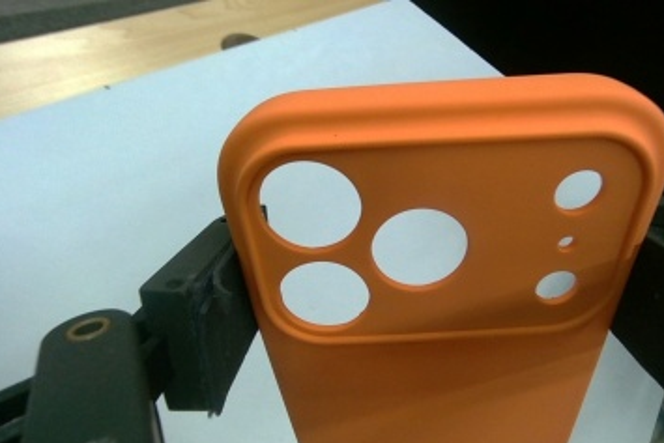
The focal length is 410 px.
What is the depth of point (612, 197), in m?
0.07
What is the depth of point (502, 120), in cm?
6.5
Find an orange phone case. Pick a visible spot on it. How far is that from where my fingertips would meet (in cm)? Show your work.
Where the fingertips would meet: at (421, 231), depth ≈ 11.2 cm
Orange phone case: at (459, 367), depth ≈ 9.1 cm
Forward = object depth - fingertip depth = 9.1 - 11.2 = -2.1 cm
Right of the fingertips ≈ 0.7 cm
Down from the fingertips ≈ 3.0 cm
Distance = sqrt(forward^2 + right^2 + down^2) = sqrt((-2.1)^2 + 0.7^2 + 3.0^2) = 3.7 cm
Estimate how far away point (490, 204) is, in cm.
7.2
